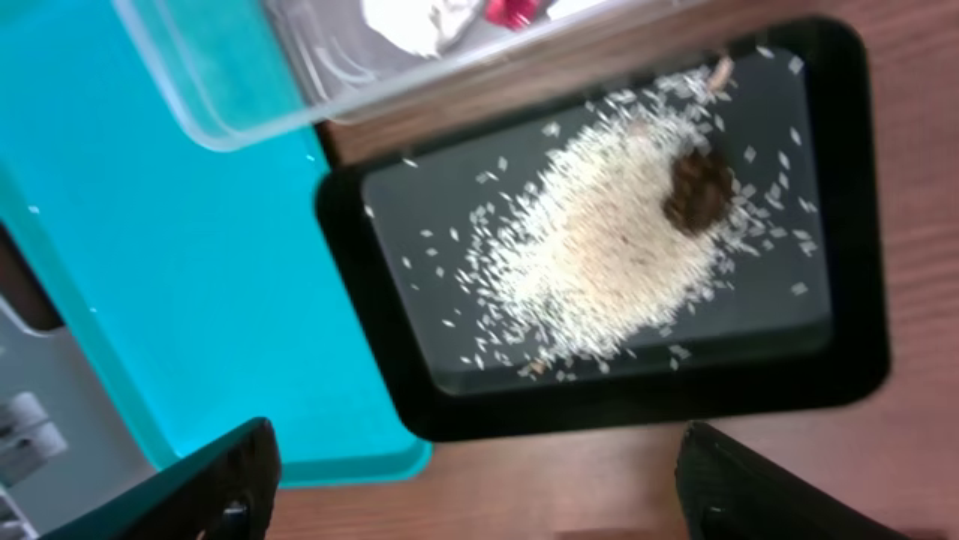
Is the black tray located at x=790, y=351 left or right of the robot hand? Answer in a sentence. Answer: From the hand's current position, the black tray located at x=790, y=351 is to the right.
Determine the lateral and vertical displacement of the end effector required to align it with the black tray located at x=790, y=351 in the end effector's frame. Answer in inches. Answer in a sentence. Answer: To center the black tray located at x=790, y=351 on the tool axis, the gripper moves 7.1 inches to the right and 3.5 inches down.
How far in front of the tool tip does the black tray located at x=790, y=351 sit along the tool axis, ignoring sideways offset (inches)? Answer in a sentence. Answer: The approach depth from the fingertips to the black tray located at x=790, y=351 is about 6.4 inches.
